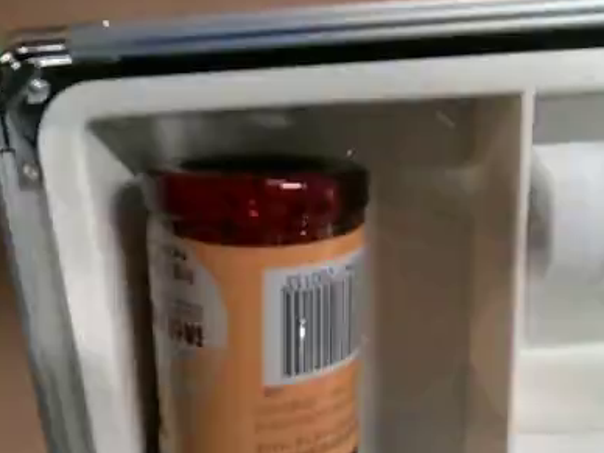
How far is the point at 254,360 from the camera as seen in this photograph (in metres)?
0.107

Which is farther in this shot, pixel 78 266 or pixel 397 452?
pixel 397 452

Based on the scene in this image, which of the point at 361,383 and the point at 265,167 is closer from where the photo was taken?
the point at 265,167

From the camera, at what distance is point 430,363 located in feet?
0.469

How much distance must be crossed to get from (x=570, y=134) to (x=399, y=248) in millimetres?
42

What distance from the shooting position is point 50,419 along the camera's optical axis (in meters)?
0.114

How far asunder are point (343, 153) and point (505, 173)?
0.033 metres

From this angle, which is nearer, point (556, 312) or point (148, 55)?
point (148, 55)

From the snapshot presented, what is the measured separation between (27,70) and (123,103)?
16 mm

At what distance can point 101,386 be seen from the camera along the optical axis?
4.57 inches

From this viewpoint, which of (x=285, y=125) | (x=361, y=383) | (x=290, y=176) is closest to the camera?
(x=290, y=176)

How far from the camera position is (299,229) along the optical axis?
10.3 centimetres

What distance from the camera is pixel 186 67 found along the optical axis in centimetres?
10.5

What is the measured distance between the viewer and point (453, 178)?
0.130 meters

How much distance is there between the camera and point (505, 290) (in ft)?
0.394

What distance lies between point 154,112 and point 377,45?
0.039 metres

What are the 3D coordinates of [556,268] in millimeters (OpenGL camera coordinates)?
(47, -8, -111)

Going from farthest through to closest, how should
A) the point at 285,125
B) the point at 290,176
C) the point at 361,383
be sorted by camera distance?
the point at 361,383 → the point at 285,125 → the point at 290,176

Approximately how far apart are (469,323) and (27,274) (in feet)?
0.309

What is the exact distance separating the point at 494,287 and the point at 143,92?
3.07 inches

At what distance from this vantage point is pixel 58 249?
0.361 ft

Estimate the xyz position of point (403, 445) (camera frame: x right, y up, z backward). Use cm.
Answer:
(2.6, -5.6, -15.0)

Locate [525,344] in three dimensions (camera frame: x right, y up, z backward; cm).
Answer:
(5.6, -2.9, -14.8)
